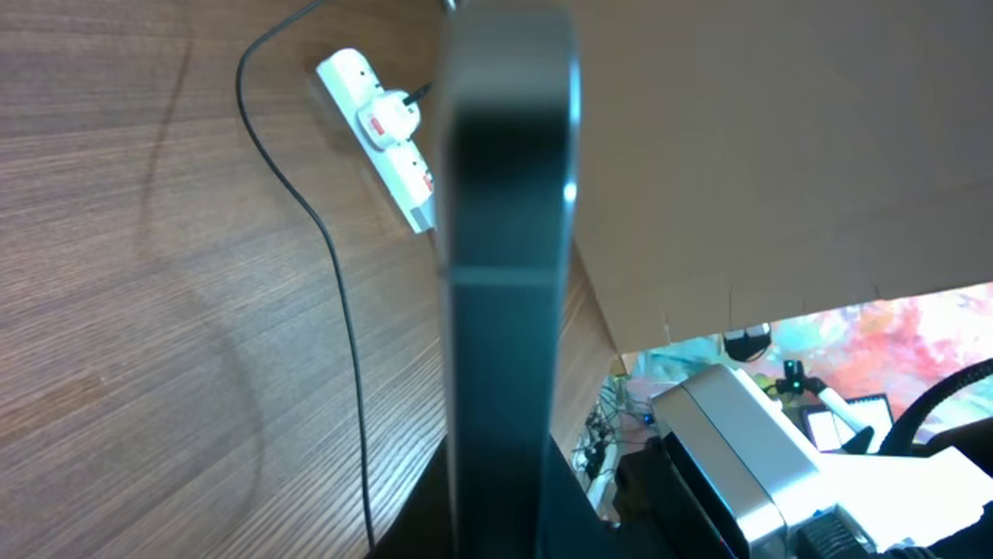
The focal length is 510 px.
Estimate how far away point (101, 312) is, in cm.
31.1
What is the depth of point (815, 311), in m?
0.815
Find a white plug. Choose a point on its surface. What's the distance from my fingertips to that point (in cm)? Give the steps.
Where the fingertips would meet: pixel (492, 459), depth: about 9.5 cm
White plug: pixel (388, 117), depth: about 50.8 cm
Ahead = object depth - fingertip depth = 50.8 - 9.5 = 41.3 cm
Right of the fingertips: about -10.9 cm
Down from the fingertips: about -19.9 cm
Straight-line distance = sqrt(ahead^2 + right^2 + down^2) = sqrt(41.3^2 + (-10.9)^2 + (-19.9)^2) = 47.1 cm
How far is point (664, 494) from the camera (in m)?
0.170
